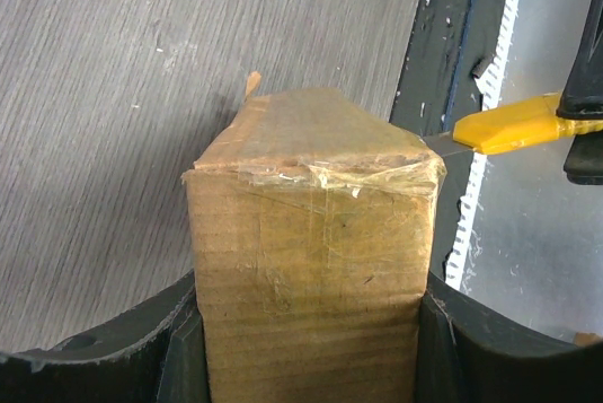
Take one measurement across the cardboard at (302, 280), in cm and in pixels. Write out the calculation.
Real size ≈ 5.1 cm
Edges: (194, 268), (423, 295)
Size in the image = √((423 − 194)² + (295 − 268)²) = 231 px
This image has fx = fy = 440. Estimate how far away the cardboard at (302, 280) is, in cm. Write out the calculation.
Distance from the camera = focal length × real size / size in the image = 440 × 5.1 / 231 = 9.7 cm
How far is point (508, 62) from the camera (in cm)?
44.3
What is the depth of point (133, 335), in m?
0.080
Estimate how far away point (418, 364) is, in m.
0.102
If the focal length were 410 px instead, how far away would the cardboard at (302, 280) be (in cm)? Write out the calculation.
Distance from the camera = focal length × real size / size in the image = 410 × 5.1 / 231 = 9.1 cm
